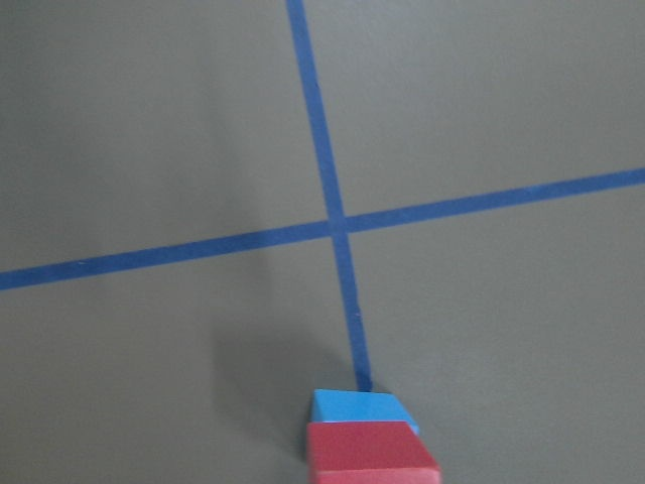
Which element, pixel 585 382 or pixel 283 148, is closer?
pixel 283 148

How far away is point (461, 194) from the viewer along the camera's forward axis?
286 mm

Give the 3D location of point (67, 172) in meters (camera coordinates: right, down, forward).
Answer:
(-0.143, -0.040, 0.261)

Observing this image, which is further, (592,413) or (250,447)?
(592,413)

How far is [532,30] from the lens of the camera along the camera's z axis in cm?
28.8

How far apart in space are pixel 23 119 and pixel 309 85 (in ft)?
0.527

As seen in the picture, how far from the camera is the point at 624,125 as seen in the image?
297mm

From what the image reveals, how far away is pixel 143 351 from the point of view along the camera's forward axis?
268mm

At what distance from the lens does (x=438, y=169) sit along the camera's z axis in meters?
0.284

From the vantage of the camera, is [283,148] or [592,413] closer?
[283,148]

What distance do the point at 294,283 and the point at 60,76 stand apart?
175 mm

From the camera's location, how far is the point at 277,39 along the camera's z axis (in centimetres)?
27.1

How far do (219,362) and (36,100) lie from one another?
0.179m

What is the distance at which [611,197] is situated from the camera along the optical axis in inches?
11.70

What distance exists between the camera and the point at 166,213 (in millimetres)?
267

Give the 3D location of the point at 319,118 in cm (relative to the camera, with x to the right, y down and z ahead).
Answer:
(-0.1, -7.4, 27.5)

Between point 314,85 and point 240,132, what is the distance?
0.170 ft

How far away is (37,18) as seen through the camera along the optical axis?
25.7cm

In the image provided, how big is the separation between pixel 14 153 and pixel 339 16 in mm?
199

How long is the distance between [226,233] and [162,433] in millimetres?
121

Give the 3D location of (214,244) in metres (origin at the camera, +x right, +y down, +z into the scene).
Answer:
(-0.063, 0.000, 0.271)
